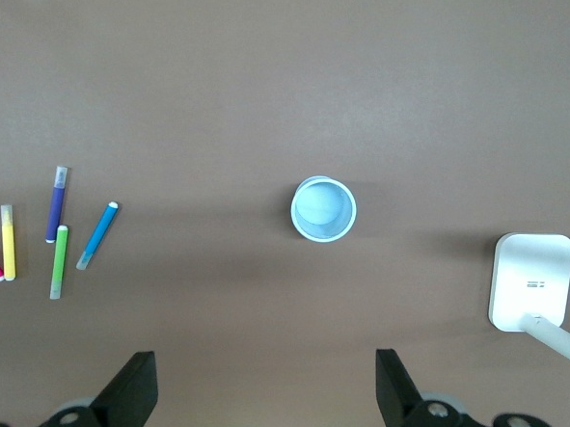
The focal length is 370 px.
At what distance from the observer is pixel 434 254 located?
619 millimetres

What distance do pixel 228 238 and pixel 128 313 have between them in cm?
22.8

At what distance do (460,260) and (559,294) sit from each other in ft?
0.561

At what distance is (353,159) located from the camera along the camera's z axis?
603 millimetres

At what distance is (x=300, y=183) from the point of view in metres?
0.613

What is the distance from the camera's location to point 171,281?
0.647 m

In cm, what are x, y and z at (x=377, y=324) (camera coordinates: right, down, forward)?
(16.1, 19.3, 64.1)

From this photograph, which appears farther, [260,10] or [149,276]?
[149,276]

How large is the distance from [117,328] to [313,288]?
14.13 inches

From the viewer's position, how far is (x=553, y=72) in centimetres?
56.9

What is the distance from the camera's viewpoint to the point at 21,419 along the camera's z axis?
0.701 m

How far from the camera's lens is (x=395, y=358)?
13.5 centimetres

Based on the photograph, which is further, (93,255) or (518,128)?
(93,255)

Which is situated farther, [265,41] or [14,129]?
[14,129]

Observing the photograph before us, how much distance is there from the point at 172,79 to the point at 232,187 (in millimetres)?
196

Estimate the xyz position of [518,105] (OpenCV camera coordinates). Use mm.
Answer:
(367, -170, 579)

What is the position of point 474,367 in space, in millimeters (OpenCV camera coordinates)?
(335, 273, 644)

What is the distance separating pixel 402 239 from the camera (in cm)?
61.8

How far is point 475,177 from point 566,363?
37.3cm

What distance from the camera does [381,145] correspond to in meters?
0.597

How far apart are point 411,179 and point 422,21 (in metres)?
0.241
